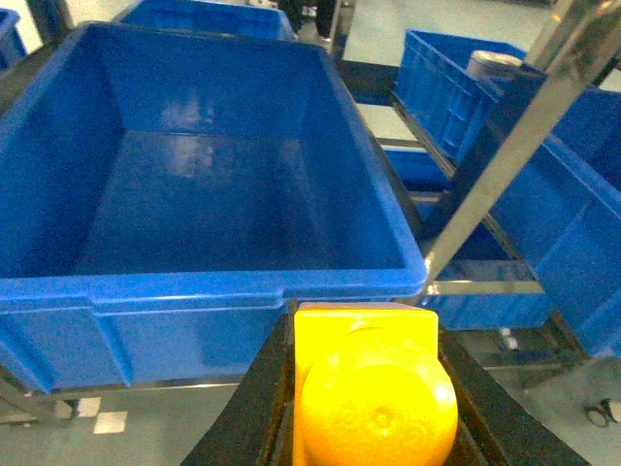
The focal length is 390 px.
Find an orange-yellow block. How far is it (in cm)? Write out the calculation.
Position in the image: (375, 405)
Edges: (296, 384), (451, 384)
Span in the image = 451 − 296 = 155 px
Physical span ≈ 2.8 cm
Distance from the camera = focal length × physical span ÷ span in the image = 390 × 2.8 ÷ 155 = 7.0 cm
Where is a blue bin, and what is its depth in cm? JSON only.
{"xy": [181, 194], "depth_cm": 58.4}
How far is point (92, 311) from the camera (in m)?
0.262
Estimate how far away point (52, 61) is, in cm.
47.2
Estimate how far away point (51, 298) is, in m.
0.255
